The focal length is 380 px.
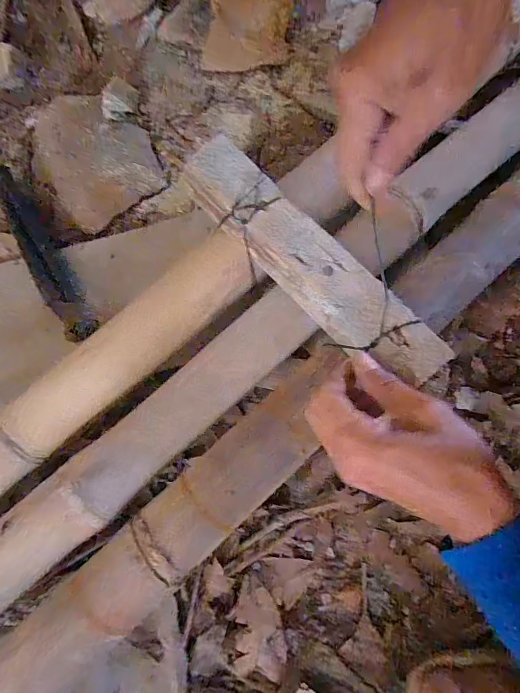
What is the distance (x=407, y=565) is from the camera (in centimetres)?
42.1

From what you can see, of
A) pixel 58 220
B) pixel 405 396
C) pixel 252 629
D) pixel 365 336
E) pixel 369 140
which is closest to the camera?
pixel 369 140

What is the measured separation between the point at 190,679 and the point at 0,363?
0.40 metres

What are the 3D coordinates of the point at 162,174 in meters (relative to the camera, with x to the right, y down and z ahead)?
(-0.128, -0.226, 0.503)

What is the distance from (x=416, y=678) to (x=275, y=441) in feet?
0.94

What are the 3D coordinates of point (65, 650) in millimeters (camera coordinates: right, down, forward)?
(-142, 223, 281)

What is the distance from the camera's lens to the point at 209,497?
1.001ft

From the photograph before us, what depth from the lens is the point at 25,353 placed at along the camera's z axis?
1.449 feet

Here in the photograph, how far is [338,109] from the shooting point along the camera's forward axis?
50.1 cm

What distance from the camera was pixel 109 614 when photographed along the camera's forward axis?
28.7 centimetres

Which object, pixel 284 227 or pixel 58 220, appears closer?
pixel 284 227

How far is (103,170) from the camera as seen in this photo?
0.49 meters

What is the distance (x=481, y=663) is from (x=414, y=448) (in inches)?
12.63

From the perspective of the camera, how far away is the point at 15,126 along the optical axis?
56.0 cm

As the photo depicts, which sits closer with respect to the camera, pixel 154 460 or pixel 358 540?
pixel 154 460

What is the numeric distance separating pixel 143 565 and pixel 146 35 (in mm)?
668

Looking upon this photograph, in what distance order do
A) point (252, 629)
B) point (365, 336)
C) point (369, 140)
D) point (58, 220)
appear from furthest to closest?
1. point (58, 220)
2. point (252, 629)
3. point (365, 336)
4. point (369, 140)

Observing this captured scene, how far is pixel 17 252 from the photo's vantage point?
475mm

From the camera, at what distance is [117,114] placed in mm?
509

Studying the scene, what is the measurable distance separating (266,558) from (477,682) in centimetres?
22.5

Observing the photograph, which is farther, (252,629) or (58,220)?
(58,220)

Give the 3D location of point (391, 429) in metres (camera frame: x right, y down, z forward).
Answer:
(0.081, 0.051, 0.235)

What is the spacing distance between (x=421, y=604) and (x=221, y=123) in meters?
0.63
